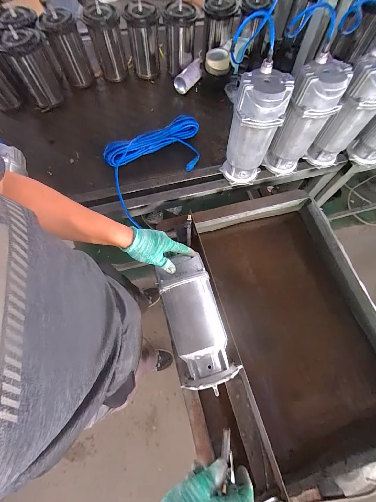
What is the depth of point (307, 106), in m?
0.604
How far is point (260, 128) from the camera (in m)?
0.583
